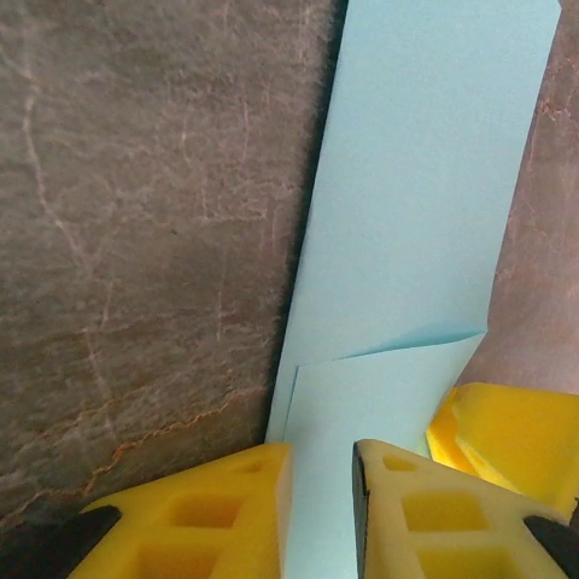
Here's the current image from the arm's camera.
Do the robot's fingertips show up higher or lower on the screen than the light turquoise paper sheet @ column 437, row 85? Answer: lower
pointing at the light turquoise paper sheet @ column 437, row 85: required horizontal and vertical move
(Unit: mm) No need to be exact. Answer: 28 to the right; 67 up
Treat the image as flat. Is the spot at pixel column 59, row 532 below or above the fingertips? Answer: below
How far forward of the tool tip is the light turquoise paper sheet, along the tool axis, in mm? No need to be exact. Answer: 51
